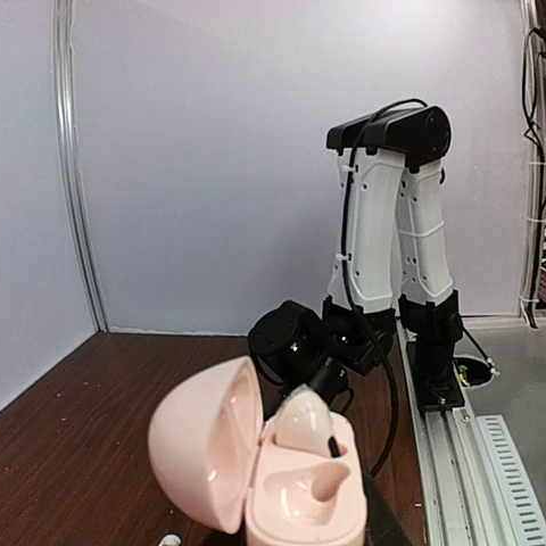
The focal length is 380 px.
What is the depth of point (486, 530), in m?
0.301
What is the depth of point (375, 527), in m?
0.061
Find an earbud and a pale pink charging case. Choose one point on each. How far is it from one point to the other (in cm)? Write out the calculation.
Earbud: at (304, 421), depth ≈ 7.3 cm
Pale pink charging case: at (220, 469), depth ≈ 5.9 cm
Difference across the image ≈ 1.5 cm
Depth difference = 7.3 - 5.9 = 1.4 cm
Total distance = √(difference across the image² + depth difference²) = √(1.5² + 1.4²) = 2.1 cm
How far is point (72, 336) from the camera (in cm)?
79.1
